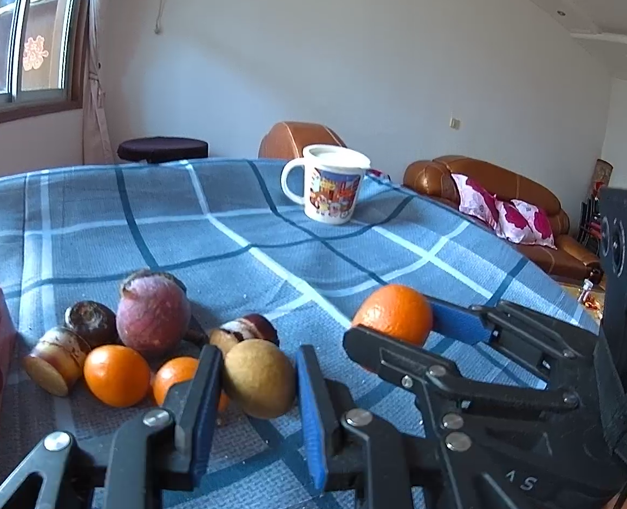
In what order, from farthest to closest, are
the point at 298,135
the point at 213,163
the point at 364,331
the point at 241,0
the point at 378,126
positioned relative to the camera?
the point at 378,126 > the point at 241,0 > the point at 298,135 > the point at 213,163 > the point at 364,331

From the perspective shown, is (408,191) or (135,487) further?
(408,191)

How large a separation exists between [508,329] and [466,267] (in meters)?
0.250

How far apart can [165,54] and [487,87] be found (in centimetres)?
271.2

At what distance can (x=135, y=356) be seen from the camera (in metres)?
0.150

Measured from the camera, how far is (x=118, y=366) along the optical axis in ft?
0.459

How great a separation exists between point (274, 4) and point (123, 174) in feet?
7.633

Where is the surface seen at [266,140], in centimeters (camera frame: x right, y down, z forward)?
(-25.8, -67.2, 184.9)

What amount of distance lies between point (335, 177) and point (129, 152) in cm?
181.7

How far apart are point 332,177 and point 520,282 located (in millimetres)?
279

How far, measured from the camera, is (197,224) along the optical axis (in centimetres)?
38.5

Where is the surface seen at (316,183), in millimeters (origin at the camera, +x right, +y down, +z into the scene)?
(6, -98, 452)

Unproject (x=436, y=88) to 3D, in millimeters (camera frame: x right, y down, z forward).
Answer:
(1084, -1384, 2405)

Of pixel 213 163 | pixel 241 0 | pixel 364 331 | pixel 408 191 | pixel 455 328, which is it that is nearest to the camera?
pixel 364 331

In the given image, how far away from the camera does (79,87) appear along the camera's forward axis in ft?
5.274

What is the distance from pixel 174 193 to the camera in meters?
0.401

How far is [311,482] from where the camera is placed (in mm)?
134

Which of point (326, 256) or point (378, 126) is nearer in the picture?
point (326, 256)

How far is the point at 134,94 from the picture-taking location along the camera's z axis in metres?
2.008

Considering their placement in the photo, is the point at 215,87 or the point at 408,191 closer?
the point at 408,191

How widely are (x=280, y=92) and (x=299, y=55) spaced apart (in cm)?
32.6

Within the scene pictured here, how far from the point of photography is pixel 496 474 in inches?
2.16

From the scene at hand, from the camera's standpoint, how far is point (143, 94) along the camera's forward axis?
2.031 metres
